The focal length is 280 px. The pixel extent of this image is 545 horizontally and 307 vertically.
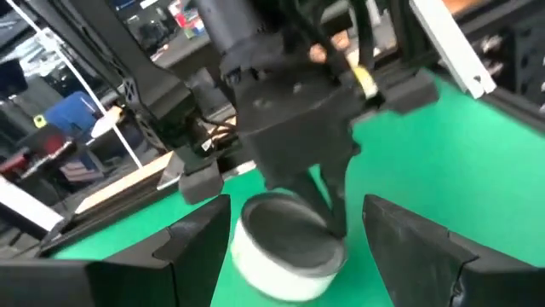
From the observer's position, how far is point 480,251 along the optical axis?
0.199 feet

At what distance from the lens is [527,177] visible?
0.205 m

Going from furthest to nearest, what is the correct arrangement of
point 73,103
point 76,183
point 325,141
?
point 76,183
point 73,103
point 325,141

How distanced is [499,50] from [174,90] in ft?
1.416

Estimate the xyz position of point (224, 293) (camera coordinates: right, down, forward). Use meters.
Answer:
(-0.048, 0.132, 0.262)

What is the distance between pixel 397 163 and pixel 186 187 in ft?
0.675

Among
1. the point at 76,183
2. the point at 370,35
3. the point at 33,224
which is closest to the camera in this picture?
the point at 370,35

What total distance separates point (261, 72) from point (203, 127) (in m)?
0.300

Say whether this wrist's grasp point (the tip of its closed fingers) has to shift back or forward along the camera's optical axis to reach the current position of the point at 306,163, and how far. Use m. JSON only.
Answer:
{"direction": "forward", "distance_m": 0.027}

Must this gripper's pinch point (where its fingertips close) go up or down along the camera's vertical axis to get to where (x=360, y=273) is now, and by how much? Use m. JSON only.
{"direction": "down", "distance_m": 0.073}

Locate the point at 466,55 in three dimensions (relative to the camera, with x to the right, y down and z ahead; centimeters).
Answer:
(20.3, -10.7, 28.9)

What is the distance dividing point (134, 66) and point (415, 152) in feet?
1.137

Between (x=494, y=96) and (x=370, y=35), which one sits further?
(x=494, y=96)

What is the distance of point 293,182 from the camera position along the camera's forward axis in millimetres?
187

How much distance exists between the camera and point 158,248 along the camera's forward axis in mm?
62

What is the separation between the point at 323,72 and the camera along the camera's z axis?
144mm

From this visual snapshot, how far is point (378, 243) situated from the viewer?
0.091 meters

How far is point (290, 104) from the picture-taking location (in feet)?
0.431

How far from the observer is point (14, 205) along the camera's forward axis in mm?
1598

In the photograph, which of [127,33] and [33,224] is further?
[33,224]

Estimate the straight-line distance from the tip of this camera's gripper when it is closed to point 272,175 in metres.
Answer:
0.032

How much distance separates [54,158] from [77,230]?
171.5cm

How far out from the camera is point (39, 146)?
208.0 centimetres

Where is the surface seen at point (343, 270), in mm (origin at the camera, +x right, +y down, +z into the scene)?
(56, 93, 223)

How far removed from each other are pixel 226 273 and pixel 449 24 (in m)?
0.354

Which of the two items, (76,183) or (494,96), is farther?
(76,183)

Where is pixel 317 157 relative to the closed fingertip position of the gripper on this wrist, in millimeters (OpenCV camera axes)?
(11, -18, 26)
